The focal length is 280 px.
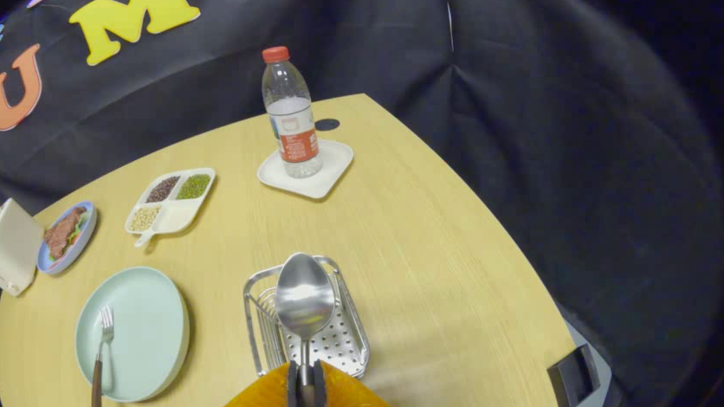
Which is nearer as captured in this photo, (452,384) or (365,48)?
(452,384)

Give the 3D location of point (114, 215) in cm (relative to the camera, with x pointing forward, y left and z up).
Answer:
(40.9, 50.3, -0.3)

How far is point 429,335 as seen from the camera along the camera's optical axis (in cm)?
24.2

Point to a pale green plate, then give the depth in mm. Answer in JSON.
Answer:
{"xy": [149, 331], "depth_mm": 228}

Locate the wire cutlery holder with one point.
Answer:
(351,319)

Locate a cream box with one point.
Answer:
(7, 247)

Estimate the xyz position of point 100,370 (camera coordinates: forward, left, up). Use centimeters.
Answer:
(15.6, 31.2, -22.0)

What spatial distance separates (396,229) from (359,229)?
0.046 meters

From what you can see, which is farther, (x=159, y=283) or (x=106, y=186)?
(x=106, y=186)

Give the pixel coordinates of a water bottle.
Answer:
(292,115)

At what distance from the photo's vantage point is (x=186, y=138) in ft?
2.342

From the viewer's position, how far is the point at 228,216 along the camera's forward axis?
0.389m

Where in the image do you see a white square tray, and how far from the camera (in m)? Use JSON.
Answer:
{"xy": [318, 186], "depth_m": 0.410}

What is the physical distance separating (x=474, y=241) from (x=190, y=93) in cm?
80.6

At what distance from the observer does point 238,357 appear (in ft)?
0.728

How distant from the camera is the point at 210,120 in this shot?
2.356 ft

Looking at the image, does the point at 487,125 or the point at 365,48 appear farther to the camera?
the point at 487,125

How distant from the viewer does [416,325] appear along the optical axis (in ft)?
0.824

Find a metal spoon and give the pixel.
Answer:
(303,299)

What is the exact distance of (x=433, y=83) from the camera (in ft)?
2.774

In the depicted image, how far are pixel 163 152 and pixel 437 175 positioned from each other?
65.5 centimetres

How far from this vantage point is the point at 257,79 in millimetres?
699

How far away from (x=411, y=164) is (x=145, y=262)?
0.459 m
